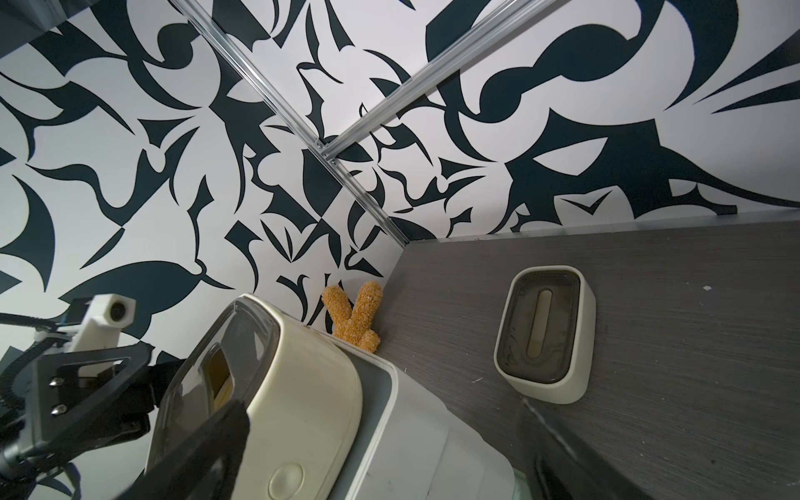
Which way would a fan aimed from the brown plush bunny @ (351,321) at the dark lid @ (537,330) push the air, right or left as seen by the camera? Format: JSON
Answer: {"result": "right"}
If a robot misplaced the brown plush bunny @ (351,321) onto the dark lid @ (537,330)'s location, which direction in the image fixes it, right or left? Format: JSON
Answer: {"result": "left"}
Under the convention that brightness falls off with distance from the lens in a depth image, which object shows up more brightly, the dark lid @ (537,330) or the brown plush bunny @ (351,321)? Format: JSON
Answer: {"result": "the dark lid"}
